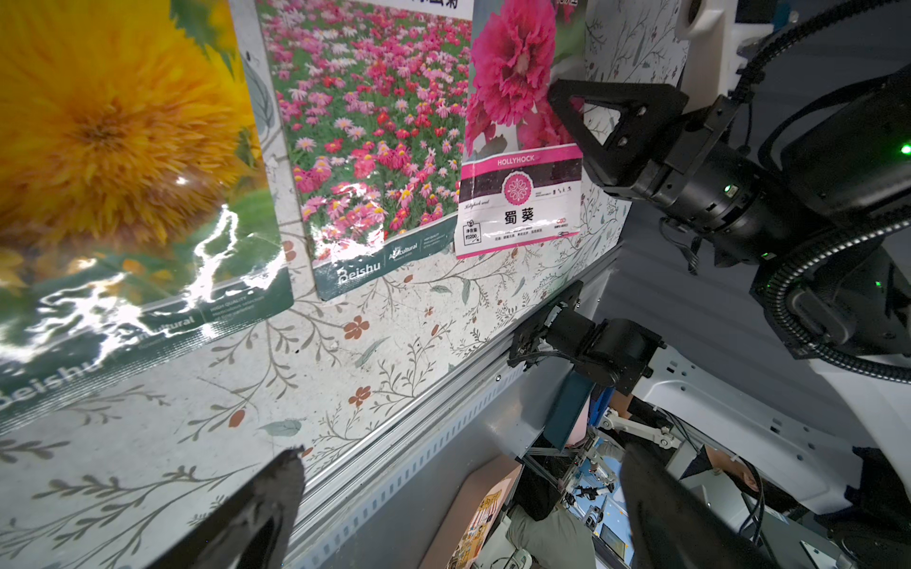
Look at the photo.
Q: How much approach distance remains between the fingertips and the sunflower packet at (113, 128)?
A) 0.094 m
B) 0.190 m
C) 0.047 m
D) 0.382 m
A: C
Q: How far left/right must the TCP travel to sit in line with the sunflower packet at (113, 128)?
A) left by 0.106 m
B) right by 0.106 m
A: A
Q: Need the vertical delta between the gripper's pointing axis and the sunflower packet at (113, 128) in tool coordinates.
A) up by 0.084 m
B) down by 0.084 m
A: A
